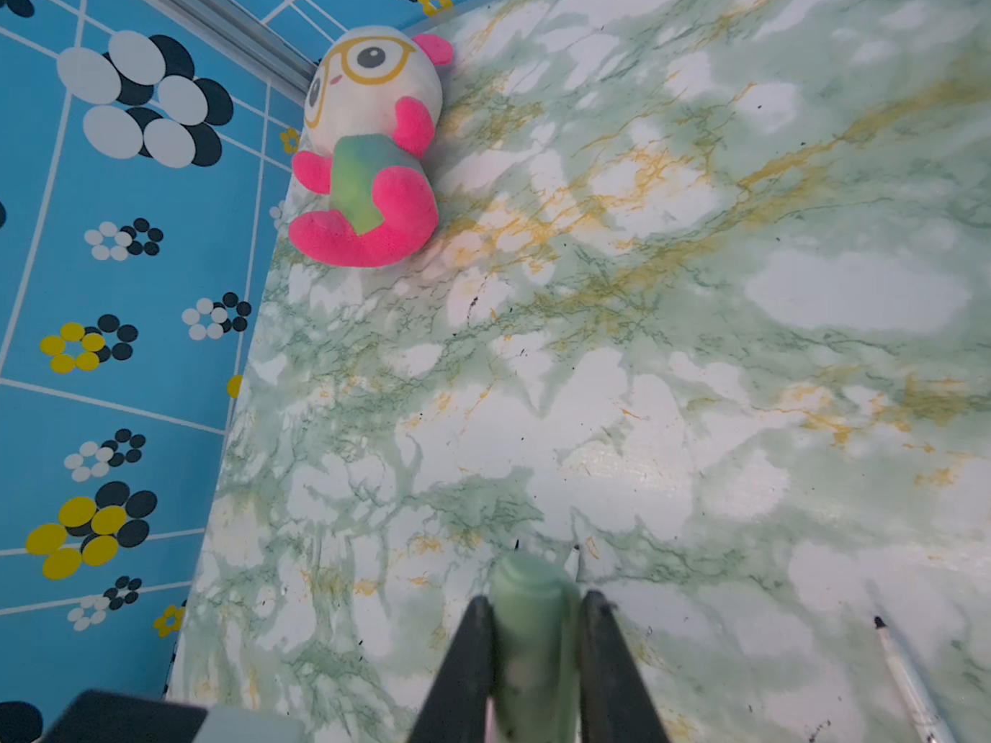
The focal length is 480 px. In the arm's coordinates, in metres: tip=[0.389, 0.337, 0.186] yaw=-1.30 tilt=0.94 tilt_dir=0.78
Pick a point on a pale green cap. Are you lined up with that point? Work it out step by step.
Pale green cap: at (530, 637)
Where the gripper would land if lowered vertically: (526, 619)
Error right in the picture ≈ 0.007 m
Error up in the picture ≈ 0.000 m
Picture right, in the arm's axes = (cos(yaw), sin(yaw)) = (cos(-1.30), sin(-1.30)) = (0.267, -0.964)
Picture up, in the arm's axes = (-sin(yaw), cos(yaw)) = (0.964, 0.267)
Move = error right × picture right + error up × picture up = 0.007 × (0.267, -0.964) + 0.000 × (0.964, 0.267) = (0.002, -0.007) m
New position = tip + move = (0.389, 0.337) + (0.002, -0.007) = (0.391, 0.330) m
Length of the move = √(0.002² + (-0.007)²) = 0.007 m
Lined up (within 0.02 m)? 0.007 < 0.02, so yes
